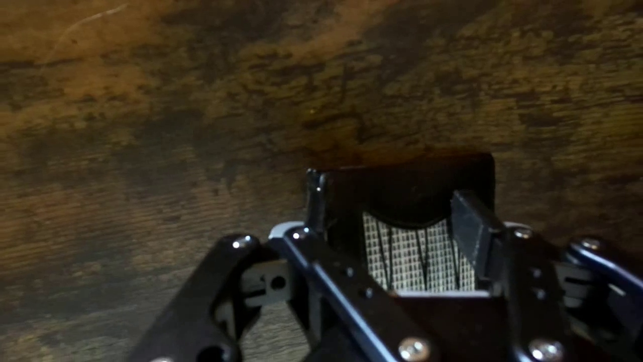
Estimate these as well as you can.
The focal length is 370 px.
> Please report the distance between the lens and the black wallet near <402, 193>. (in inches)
roughly 6in
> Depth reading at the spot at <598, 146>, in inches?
roughly 7in
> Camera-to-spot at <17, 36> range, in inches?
roughly 6in
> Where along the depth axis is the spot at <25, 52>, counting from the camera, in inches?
roughly 6in
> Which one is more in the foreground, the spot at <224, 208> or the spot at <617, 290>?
the spot at <617, 290>
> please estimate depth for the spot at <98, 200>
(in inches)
roughly 7in
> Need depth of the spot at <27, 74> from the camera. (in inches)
roughly 6in
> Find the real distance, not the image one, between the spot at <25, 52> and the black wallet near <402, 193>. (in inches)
roughly 7in
